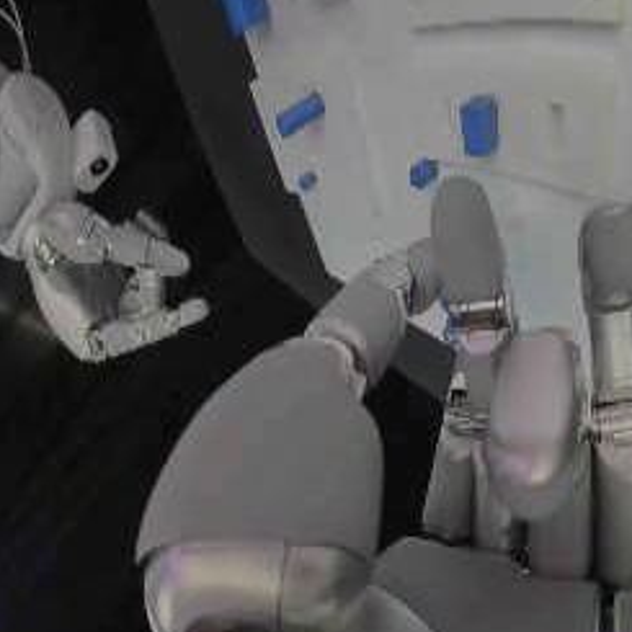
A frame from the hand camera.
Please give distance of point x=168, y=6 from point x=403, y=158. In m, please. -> 0.447 m
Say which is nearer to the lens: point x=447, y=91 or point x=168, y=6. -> point x=447, y=91
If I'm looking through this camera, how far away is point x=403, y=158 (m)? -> 0.225 m
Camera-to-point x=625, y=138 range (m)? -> 0.102 m
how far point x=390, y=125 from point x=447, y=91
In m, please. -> 0.054 m
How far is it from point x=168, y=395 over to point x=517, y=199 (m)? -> 1.336 m
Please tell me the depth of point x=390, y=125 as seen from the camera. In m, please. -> 0.218 m
